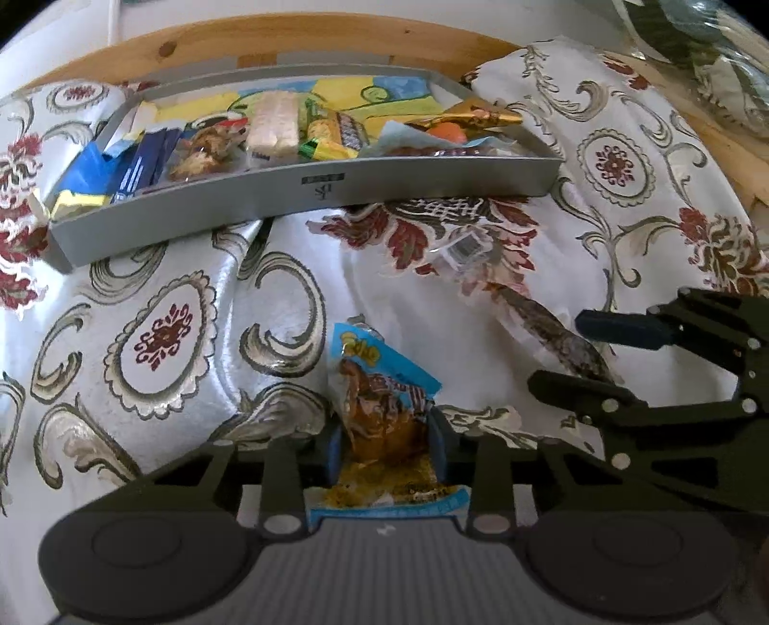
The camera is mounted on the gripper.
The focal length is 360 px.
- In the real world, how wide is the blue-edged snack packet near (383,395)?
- 41 mm
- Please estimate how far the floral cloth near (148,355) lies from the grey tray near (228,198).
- 93 mm
